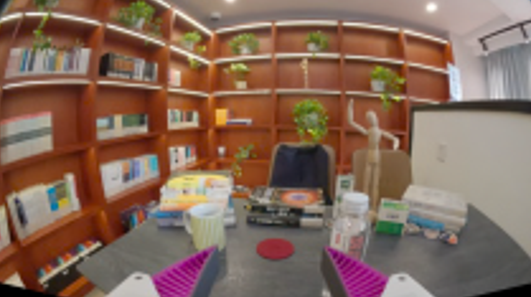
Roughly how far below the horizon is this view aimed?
7 degrees

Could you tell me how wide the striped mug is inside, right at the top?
7.5 cm

